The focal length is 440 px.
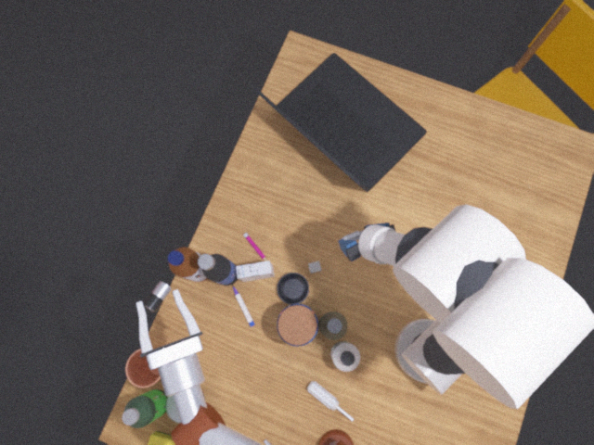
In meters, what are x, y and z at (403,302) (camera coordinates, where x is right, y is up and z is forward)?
(0.257, -0.194, 1.058)

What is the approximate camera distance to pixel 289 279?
1075 mm

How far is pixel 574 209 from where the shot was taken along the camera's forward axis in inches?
43.12

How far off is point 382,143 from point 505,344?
2.575ft

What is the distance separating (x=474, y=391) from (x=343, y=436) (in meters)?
0.320

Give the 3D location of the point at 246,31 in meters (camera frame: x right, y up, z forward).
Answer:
(-0.268, 1.015, 2.316)

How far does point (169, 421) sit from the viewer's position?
1.016 meters

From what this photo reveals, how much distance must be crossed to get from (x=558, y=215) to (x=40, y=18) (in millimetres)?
2651

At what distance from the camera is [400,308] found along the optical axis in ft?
3.464

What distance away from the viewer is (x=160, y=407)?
0.963 metres

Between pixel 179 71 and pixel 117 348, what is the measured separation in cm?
140.1

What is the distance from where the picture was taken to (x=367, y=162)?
1.127 meters

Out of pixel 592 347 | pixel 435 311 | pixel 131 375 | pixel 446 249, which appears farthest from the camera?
pixel 592 347

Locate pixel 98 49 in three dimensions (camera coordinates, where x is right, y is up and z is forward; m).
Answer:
(-1.051, 0.918, 2.320)

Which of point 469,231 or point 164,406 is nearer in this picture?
point 469,231

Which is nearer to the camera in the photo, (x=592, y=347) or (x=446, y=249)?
(x=446, y=249)

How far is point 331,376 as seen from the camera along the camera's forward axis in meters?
1.026

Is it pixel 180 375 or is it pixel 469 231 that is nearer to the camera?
pixel 469 231

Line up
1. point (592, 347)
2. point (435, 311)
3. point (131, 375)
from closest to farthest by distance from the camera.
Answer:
point (435, 311), point (131, 375), point (592, 347)

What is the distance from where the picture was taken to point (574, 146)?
1.131 meters

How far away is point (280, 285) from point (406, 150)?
1.547 feet

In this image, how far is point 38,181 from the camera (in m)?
2.167

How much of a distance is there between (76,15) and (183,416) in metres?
2.410
